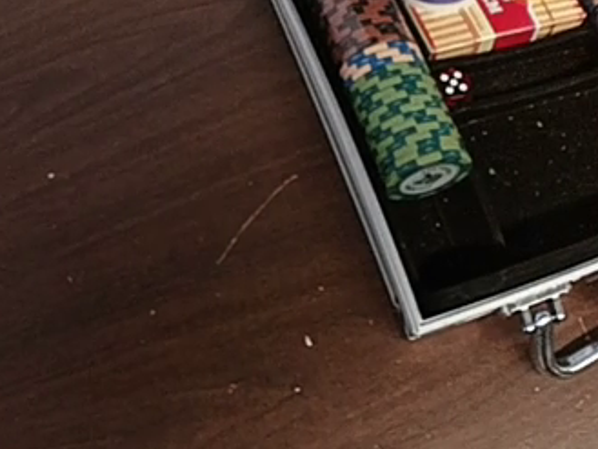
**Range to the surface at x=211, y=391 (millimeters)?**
Roughly 259 mm from the viewpoint.

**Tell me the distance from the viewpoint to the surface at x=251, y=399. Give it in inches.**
About 10.2 in.

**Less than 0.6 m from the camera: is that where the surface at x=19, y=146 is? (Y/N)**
Y

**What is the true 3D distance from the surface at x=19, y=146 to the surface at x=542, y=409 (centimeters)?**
About 28.9 cm apart.

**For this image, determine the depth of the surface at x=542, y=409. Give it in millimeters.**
That's 252 mm.

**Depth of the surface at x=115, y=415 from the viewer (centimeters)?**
It's about 25.7 cm away.

